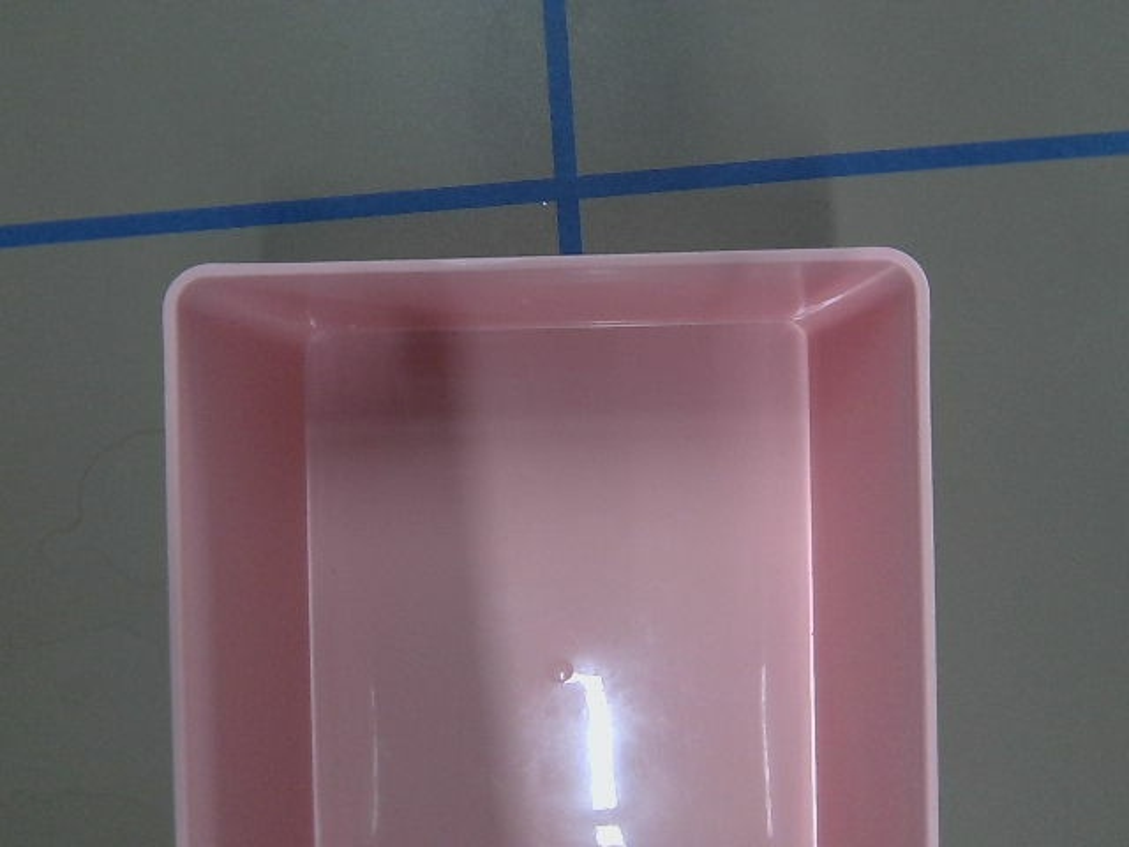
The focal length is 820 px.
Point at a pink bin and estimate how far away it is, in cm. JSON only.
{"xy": [551, 546], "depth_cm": 36.2}
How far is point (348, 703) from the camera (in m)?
0.364
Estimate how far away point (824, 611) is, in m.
0.347
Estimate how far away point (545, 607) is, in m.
0.362
